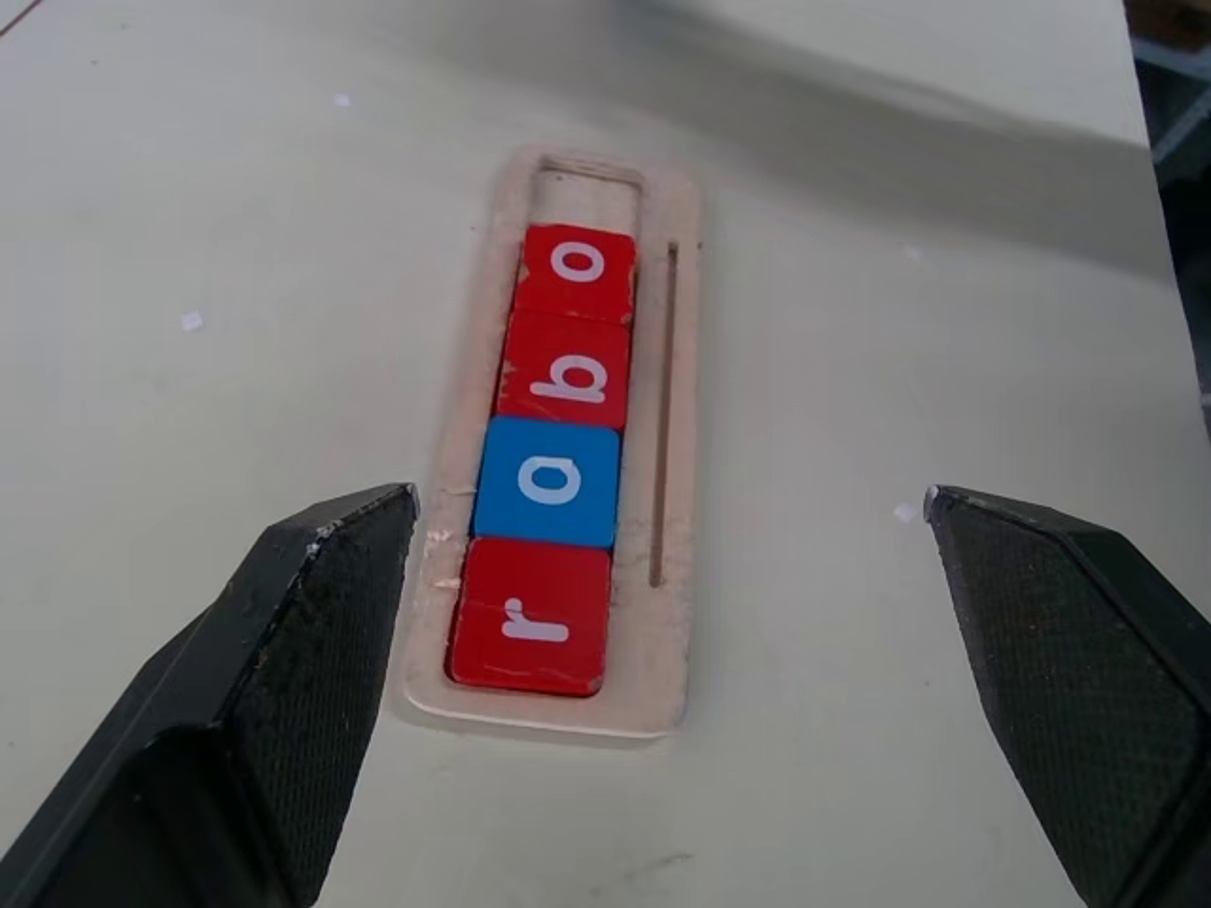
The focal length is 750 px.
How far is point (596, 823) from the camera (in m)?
0.140
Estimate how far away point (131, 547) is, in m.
0.154
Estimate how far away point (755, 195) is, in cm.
22.8
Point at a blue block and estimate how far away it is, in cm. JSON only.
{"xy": [549, 473], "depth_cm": 16.4}
